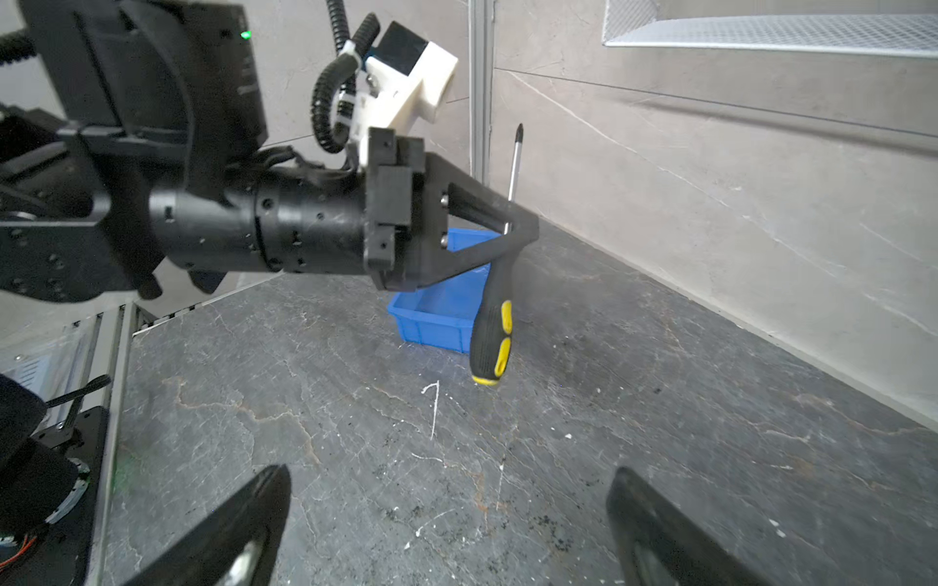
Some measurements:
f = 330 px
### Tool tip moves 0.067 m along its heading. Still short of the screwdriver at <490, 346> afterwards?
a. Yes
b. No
a

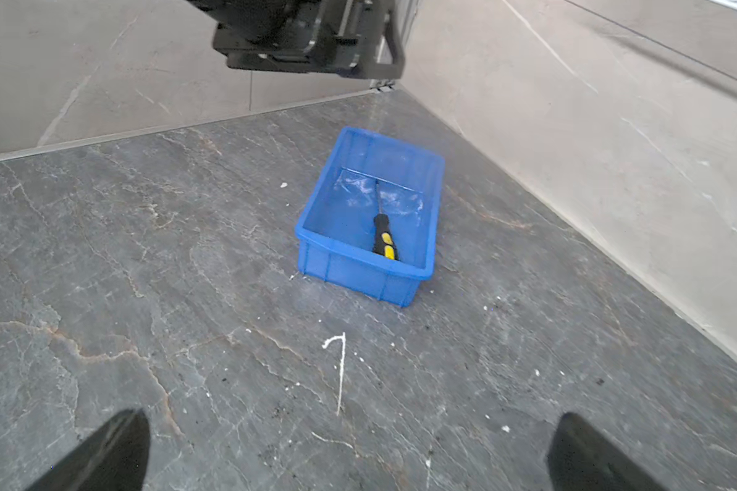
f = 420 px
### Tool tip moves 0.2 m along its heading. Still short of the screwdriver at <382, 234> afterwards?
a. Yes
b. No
a

